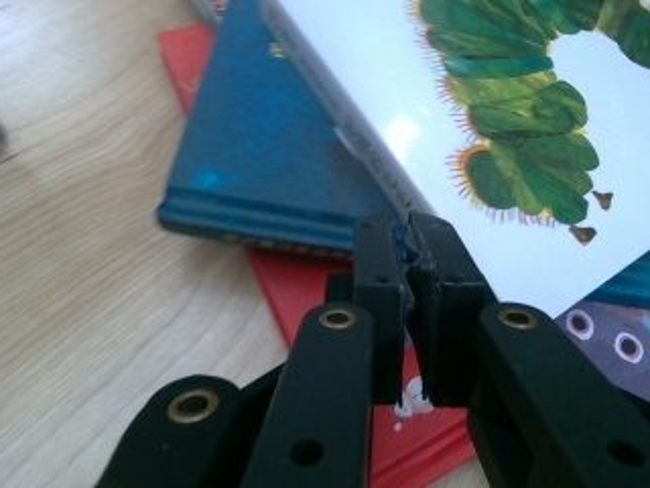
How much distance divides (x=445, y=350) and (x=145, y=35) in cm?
17.3

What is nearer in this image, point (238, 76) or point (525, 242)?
point (525, 242)

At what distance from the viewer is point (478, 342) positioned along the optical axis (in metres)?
0.069

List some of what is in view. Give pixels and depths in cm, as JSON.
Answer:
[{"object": "blue book", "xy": [261, 169], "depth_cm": 12.6}, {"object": "red book", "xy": [285, 287], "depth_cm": 13.1}]

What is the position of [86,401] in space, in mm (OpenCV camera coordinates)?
(-64, 43, 124)

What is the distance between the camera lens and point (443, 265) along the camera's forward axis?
0.263 ft

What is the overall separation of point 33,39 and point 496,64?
170mm

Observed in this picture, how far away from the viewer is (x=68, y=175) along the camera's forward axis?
152 mm

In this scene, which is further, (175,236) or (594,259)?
(175,236)

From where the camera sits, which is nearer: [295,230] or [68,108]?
[295,230]

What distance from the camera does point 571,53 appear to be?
13.9 cm

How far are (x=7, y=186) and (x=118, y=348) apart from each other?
0.220 feet

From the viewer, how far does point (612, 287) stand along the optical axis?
0.400ft

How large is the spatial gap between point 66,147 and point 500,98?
0.142 m

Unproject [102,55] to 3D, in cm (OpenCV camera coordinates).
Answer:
(-8.5, -7.2, 17.4)

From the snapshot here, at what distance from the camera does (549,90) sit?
12.5cm

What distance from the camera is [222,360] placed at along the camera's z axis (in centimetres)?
13.1

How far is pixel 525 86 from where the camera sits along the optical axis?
0.408ft
